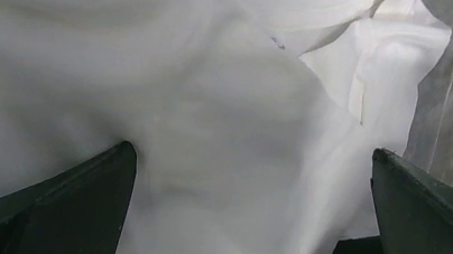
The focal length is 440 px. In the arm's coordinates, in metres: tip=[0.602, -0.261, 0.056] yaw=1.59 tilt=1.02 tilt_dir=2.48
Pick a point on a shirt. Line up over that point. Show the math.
Shirt: at (191, 80)
Where the gripper would land: (202, 142)
Error right in the picture ≈ -0.007 m
Error up in the picture ≈ 0.025 m
Picture right, in the arm's axes = (cos(yaw), sin(yaw)) = (cos(1.59), sin(1.59)) = (-0.019, 1.000)
Picture up, in the arm's axes = (-sin(yaw), cos(yaw)) = (-1.000, -0.019)
Move = error right * picture right + error up * picture up = -0.007 * (-0.019, 1.000) + 0.025 * (-1.000, -0.019) = (-0.025, -0.007) m
Target = tip + move = (0.602, -0.261) + (-0.025, -0.007) = (0.577, -0.268) m
Distance to move = sqrt((-0.025)^2 + (-0.007)^2) = 0.026 m
Lined up before the move (within 0.02 m)? 0.026 >= 0.02, so no
